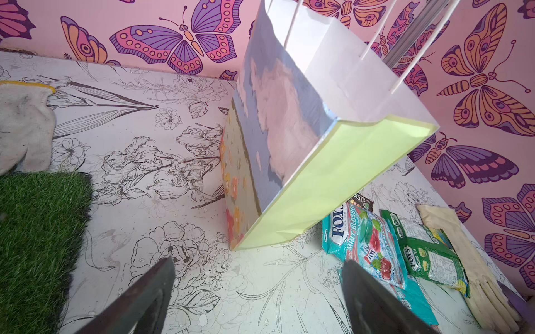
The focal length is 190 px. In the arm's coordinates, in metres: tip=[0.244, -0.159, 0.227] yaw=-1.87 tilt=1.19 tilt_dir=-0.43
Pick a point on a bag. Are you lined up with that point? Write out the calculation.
Bag: pixel (320, 110)
Spot straight below the gripper: (208, 307)
Offset right in the image ≈ 0.024 m
Offset up in the image ≈ 0.073 m
Image right, in the arm's axes = (cos(yaw), sin(yaw)) = (cos(-1.87), sin(-1.87)) = (-0.295, -0.956)
Image up, in the arm's axes = (-sin(yaw), cos(yaw)) = (0.956, -0.295)
Move = offset right * image right + offset up * image up = 0.024 * (-0.295, -0.956) + 0.073 * (0.956, -0.295) = (0.063, -0.044) m
New position = tip + move = (0.244, -0.159) + (0.063, -0.044) = (0.307, -0.203) m
Distance to move = sqrt(0.063^2 + (-0.044)^2) = 0.077 m
Lined up (within 0.02 m)? 0.077 >= 0.02, so no
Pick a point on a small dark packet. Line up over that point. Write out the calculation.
Small dark packet: pixel (361, 201)
Spot straight below the gripper: (208, 307)
Offset right in the image ≈ 0.310 m
Offset up in the image ≈ 0.190 m
Image right, in the arm's axes = (cos(yaw), sin(yaw)) = (cos(-1.87), sin(-1.87)) = (-0.295, -0.956)
Image up, in the arm's axes = (-sin(yaw), cos(yaw)) = (0.956, -0.295)
Move = offset right * image right + offset up * image up = 0.310 * (-0.295, -0.956) + 0.190 * (0.956, -0.295) = (0.090, -0.352) m
New position = tip + move = (0.244, -0.159) + (0.090, -0.352) = (0.334, -0.511) m
Distance to move = sqrt(0.090^2 + (-0.352)^2) = 0.363 m
Lined up before the move (within 0.02 m)? 0.363 >= 0.02, so no
